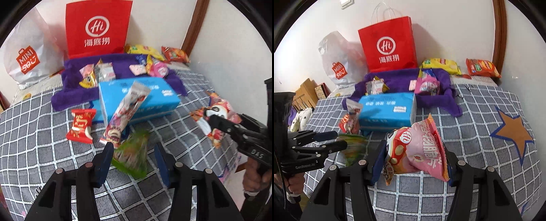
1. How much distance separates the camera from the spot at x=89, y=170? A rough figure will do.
0.07 m
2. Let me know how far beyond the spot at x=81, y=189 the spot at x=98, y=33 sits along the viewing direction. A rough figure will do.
0.22 m
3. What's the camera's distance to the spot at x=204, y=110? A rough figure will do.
0.14 m
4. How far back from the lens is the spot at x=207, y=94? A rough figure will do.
0.36 m
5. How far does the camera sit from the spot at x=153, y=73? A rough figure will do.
0.28 m
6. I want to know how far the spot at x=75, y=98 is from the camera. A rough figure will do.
0.20 m
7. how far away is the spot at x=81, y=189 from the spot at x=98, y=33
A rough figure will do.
0.42 m
